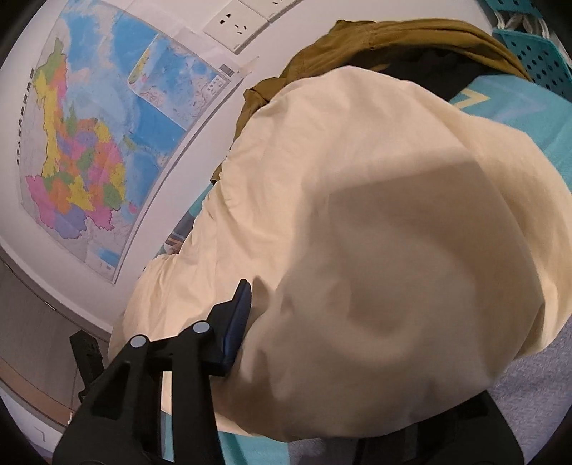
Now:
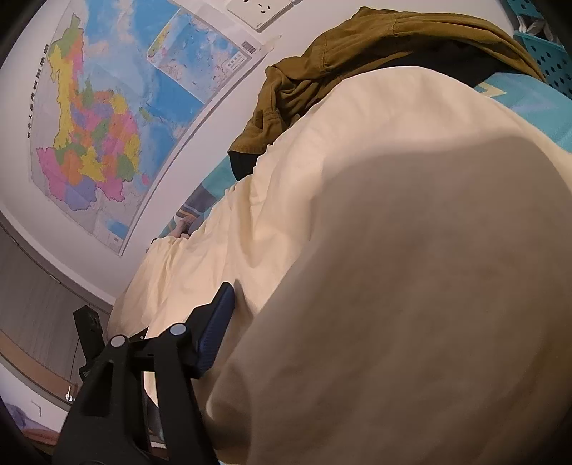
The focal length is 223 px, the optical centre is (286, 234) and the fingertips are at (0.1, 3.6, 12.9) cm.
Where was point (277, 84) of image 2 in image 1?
[255, 108]
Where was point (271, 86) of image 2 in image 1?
[250, 110]
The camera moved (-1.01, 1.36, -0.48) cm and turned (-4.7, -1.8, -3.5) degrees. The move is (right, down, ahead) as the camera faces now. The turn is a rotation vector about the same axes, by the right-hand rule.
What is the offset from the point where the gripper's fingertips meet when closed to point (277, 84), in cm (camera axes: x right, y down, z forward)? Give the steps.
Match in image 1: (255, 108)
Lens distortion: too large to triangulate
Estimated depth ≈ 24.4 cm
Right of the camera ≈ -1.3 cm
Down from the camera ≈ -19.8 cm
Offset = (right, down, depth) − fingertips = (-1.3, -19.8, 24.4) − (0.1, 3.6, 12.9) = (-1.4, -23.4, 11.5) cm
Between the fingers? no
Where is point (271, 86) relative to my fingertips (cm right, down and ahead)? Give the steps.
Match in image 1: (250, 110)
Lens distortion: too large to triangulate
Estimated depth ≈ 24.3 cm
Right of the camera ≈ -2.0 cm
Down from the camera ≈ -19.4 cm
Offset = (right, down, depth) − fingertips = (-2.0, -19.4, 24.3) − (0.1, 3.6, 12.9) = (-2.1, -23.0, 11.4) cm
Between the fingers? no
